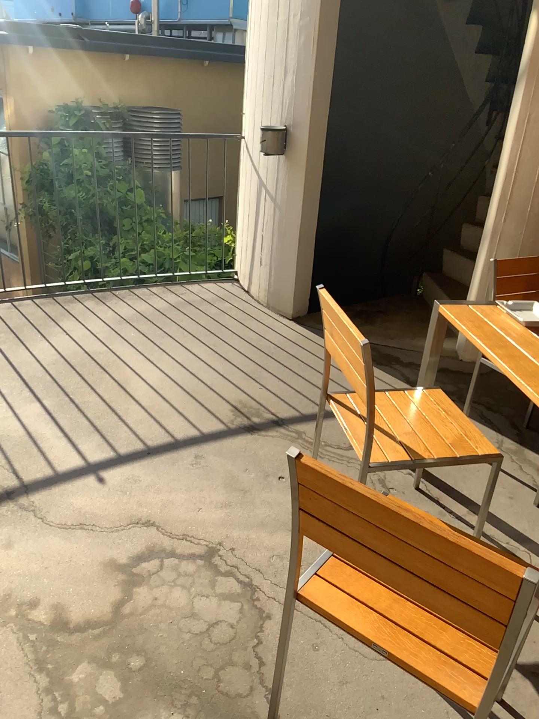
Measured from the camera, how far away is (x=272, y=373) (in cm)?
321

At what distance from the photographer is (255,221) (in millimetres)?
4117

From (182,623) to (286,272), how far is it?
2.51 metres

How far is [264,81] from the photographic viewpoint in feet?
12.1

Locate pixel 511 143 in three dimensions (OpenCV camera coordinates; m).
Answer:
(1.22, -1.09, 3.05)

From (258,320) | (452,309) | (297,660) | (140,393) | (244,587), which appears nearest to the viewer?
(297,660)

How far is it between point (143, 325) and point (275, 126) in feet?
4.77

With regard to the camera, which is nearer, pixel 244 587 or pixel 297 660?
pixel 297 660

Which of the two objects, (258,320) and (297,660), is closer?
(297,660)

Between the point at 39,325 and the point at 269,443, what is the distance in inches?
69.3

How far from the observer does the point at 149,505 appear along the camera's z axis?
7.21 ft

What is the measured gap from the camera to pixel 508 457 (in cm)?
270

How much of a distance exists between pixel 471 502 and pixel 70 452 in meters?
1.62

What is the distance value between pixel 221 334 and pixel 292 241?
73 cm

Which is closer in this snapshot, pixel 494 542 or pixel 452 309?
pixel 494 542

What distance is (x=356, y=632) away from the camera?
126 centimetres

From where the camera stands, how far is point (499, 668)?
3.51ft

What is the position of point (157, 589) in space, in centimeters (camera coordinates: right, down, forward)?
(-35, 72, 185)

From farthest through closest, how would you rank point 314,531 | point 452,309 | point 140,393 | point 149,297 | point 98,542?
1. point 149,297
2. point 140,393
3. point 452,309
4. point 98,542
5. point 314,531

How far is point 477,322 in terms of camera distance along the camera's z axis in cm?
209

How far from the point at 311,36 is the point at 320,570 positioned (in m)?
2.93

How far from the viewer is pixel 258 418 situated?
2.81 meters

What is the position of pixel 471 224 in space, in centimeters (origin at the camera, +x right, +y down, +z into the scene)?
(150, -99, 447)
